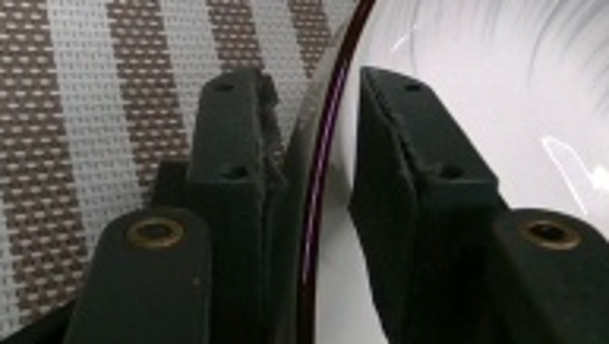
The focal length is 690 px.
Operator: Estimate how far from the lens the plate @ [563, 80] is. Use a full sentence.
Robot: The camera's distance to the plate @ [563, 80] comes out to 7.0 inches.
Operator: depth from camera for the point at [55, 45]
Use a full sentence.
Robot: As far as I can tell, the point at [55, 45] is 4.3 inches from the camera.
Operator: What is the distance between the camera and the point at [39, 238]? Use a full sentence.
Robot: The depth at the point at [39, 238] is 3.9 inches.
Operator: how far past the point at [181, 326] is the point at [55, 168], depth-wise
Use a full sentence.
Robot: Depth-wise, the point at [55, 168] exceeds the point at [181, 326] by 1.8 inches.
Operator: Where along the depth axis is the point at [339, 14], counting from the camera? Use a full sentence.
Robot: In this image, the depth of the point at [339, 14] is roughly 6.3 inches.
